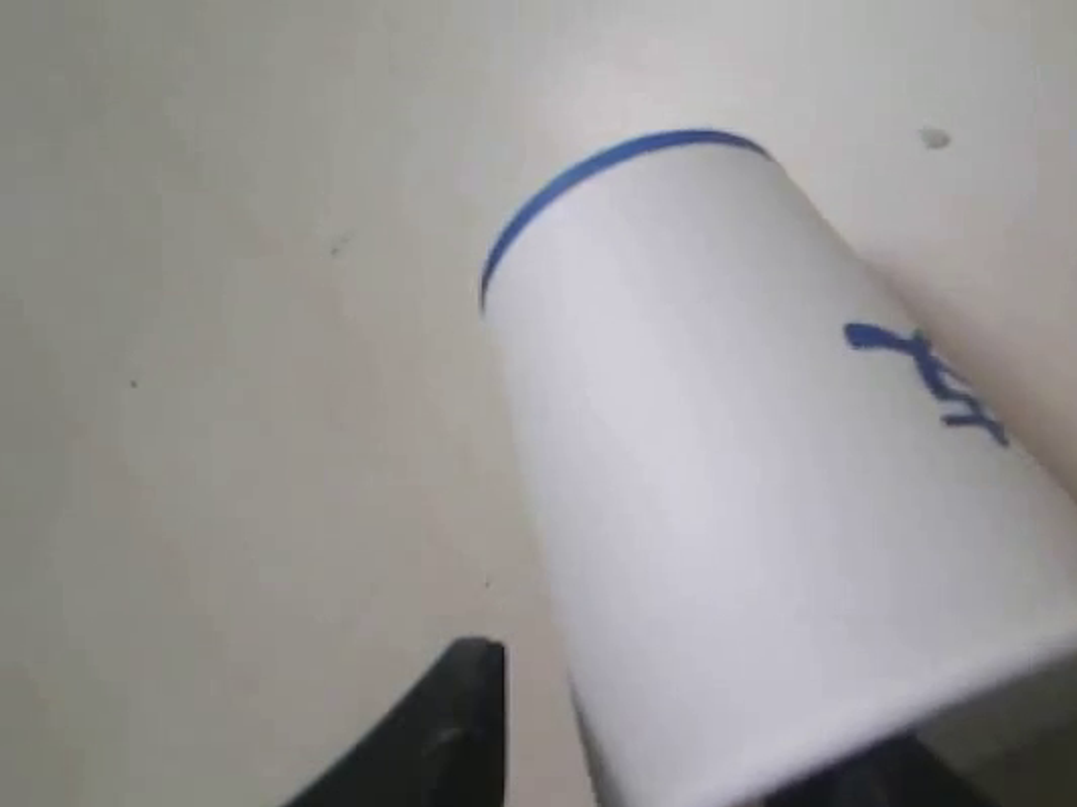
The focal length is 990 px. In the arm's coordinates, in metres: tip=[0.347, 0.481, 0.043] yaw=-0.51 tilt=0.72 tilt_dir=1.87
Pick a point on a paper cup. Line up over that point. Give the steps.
Paper cup: pixel (790, 508)
Spot straight below the gripper: (818, 668)
Offset right in the image: about 0.026 m (as if seen from straight overhead; perspective puts the point's pixel left of the landing spot)
Offset up in the image: about 0.023 m
Image right, in the arm's axes = (cos(yaw), sin(yaw)) = (cos(-0.51), sin(-0.51)) = (0.873, -0.488)
Image up, in the arm's axes = (-sin(yaw), cos(yaw)) = (0.488, 0.873)
Move = offset right * image right + offset up * image up = 0.026 * (0.873, -0.488) + 0.023 * (0.488, 0.873) = (0.034, 0.007) m
Target = tip + move = (0.347, 0.481) + (0.034, 0.007) = (0.381, 0.488) m
Length of the move = sqrt(0.034^2 + 0.007^2) = 0.035 m
Lined up before moving (within 0.02 m)? 0.035 >= 0.02, so no
